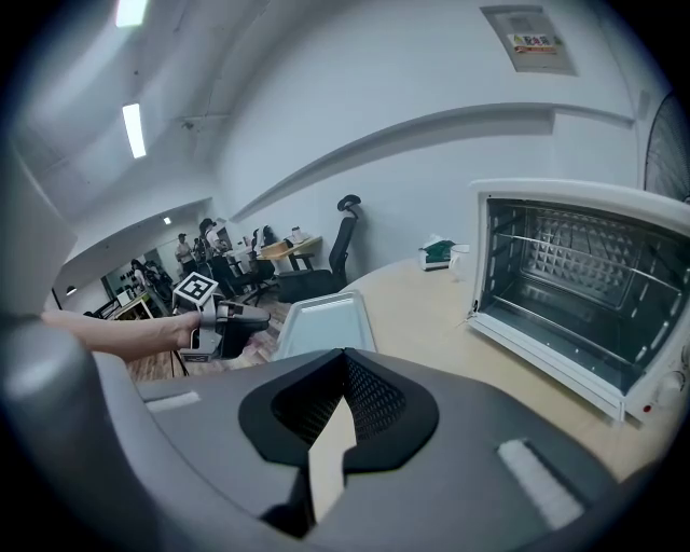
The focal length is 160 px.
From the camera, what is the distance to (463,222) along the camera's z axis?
0.963 m

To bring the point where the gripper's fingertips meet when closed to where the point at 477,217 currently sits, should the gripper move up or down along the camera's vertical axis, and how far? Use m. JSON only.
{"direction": "up", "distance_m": 0.137}

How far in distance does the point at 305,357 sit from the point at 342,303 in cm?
38.6

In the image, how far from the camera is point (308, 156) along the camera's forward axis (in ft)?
4.288

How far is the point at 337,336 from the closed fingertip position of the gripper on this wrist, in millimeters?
266

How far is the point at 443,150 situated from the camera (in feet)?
2.718

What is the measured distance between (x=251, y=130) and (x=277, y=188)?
36.03 inches

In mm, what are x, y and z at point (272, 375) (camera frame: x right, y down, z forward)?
(-36, 51, 69)

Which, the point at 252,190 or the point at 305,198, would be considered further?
the point at 252,190

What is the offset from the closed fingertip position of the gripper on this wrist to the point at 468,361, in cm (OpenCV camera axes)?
(21.2, 9.7, 10.8)

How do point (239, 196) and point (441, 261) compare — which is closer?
point (441, 261)

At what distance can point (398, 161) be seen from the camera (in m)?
1.033

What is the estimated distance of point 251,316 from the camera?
11.89 inches

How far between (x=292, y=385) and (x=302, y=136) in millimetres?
1803

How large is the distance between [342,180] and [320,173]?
27.4 cm

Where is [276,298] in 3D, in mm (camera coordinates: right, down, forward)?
(-1030, 391, 2313)

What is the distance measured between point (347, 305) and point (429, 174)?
1080 mm

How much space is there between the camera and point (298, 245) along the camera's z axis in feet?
5.646

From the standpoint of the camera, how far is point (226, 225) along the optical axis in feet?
12.168

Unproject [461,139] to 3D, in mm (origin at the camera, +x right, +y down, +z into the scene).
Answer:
(732, -833, 727)

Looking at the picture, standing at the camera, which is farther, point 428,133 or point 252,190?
point 252,190

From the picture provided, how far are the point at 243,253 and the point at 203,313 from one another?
3101 millimetres

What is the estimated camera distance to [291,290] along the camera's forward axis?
4.103 feet

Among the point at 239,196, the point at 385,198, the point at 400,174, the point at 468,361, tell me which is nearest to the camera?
the point at 468,361

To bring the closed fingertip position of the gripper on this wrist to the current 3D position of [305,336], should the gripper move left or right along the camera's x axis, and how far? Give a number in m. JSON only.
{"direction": "left", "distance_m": 0.090}

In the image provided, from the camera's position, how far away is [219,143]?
2198 mm

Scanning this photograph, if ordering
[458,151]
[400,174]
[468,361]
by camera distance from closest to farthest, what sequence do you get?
[468,361] → [458,151] → [400,174]
